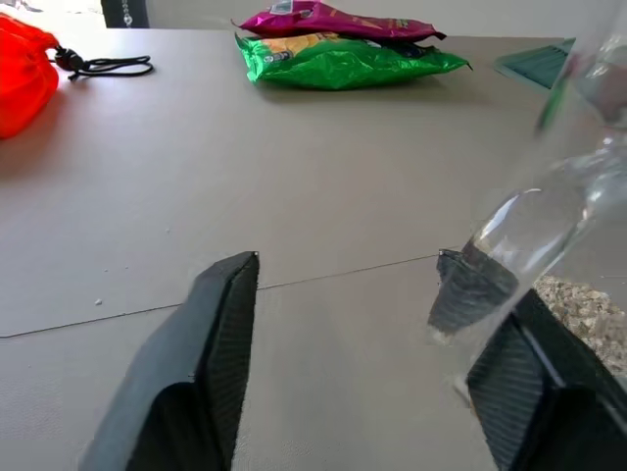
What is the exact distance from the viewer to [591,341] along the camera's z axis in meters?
0.155

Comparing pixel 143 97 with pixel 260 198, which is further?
pixel 143 97

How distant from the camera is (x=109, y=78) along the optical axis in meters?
0.328

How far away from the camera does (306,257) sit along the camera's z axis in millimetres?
180

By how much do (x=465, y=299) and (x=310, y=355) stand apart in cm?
6.9

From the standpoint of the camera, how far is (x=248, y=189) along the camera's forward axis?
217 millimetres

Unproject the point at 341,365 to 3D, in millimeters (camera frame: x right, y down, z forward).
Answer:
(9, 46, 140)

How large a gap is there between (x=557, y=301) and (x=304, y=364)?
117 mm

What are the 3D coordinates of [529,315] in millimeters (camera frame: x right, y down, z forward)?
(40, 14, 72)

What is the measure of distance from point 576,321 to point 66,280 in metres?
0.214

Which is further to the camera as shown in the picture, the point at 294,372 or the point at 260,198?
the point at 260,198

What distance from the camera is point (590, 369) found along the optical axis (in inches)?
2.42

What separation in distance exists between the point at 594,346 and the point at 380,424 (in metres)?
0.096

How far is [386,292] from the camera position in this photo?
16.8 cm

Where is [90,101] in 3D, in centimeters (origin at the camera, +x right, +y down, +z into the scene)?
(-17.1, -10.4, 29.1)

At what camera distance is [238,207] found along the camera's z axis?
204 millimetres

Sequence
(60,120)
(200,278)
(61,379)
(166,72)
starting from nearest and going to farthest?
(200,278)
(61,379)
(60,120)
(166,72)

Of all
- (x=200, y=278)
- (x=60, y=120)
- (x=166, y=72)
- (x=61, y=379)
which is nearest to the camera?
(x=200, y=278)

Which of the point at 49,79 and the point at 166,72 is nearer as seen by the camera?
the point at 49,79

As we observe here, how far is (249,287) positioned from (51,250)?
126 millimetres

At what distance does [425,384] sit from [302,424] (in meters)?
0.046

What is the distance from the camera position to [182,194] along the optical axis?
20.9cm

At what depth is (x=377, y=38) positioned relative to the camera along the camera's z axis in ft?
1.222
